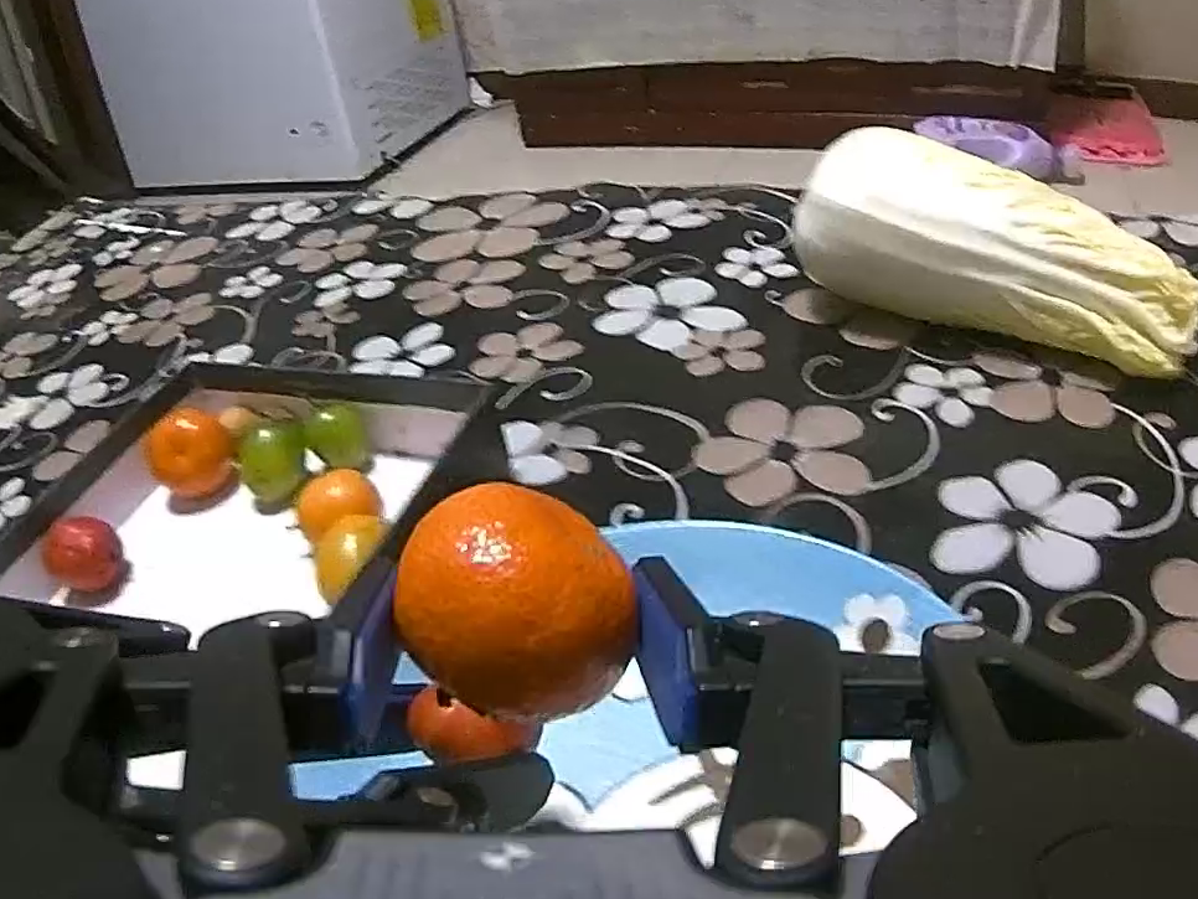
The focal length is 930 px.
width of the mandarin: 3.2 cm.
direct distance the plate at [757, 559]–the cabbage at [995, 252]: 19.2 cm.
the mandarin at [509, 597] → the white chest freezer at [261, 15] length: 201.0 cm.
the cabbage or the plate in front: The plate.
